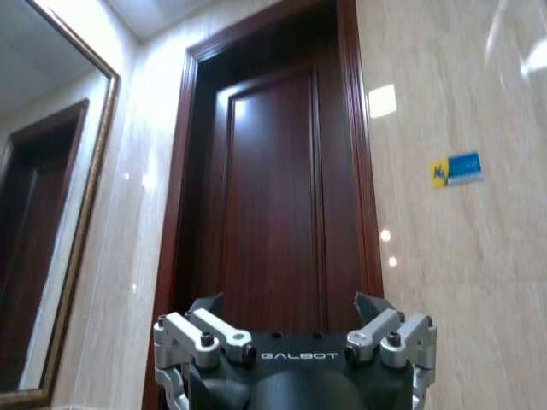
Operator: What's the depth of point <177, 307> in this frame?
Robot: 101.0 cm
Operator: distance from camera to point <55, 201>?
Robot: 151.0 cm
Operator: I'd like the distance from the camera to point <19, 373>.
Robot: 117.9 cm
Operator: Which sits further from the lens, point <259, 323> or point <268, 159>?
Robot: point <268, 159>
